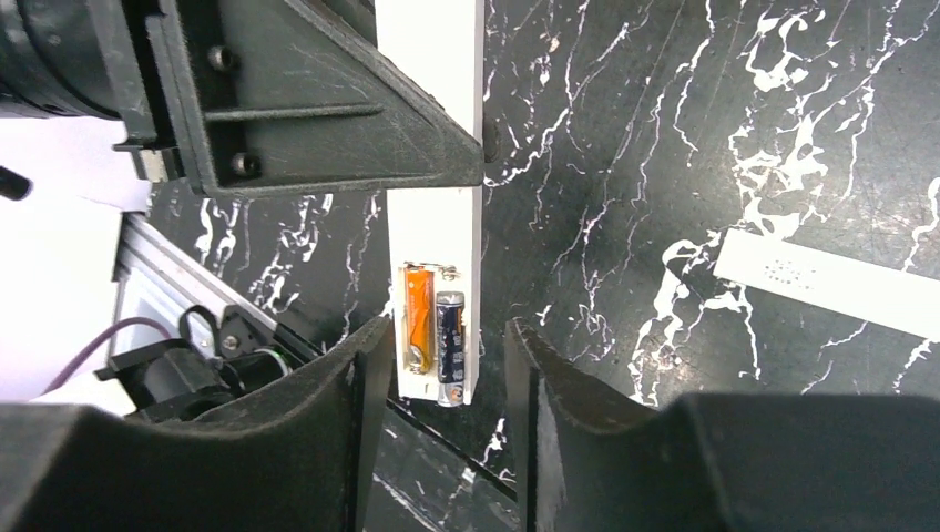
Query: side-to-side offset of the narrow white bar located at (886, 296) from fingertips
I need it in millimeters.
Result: 224 to the right
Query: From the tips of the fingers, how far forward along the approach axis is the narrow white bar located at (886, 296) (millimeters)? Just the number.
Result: 62
